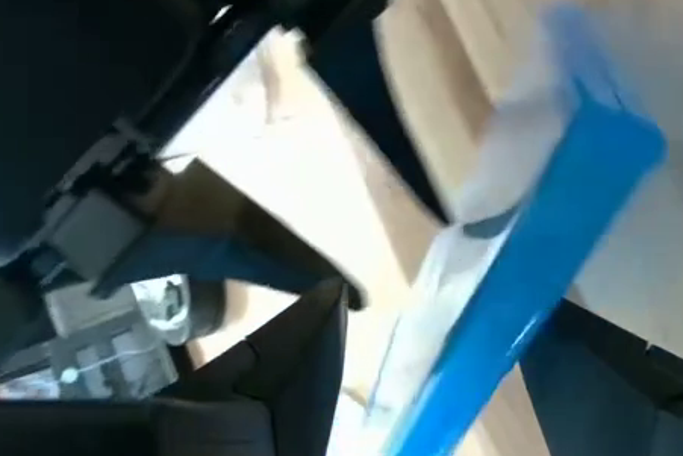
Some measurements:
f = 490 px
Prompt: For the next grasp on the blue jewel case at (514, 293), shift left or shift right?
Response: right

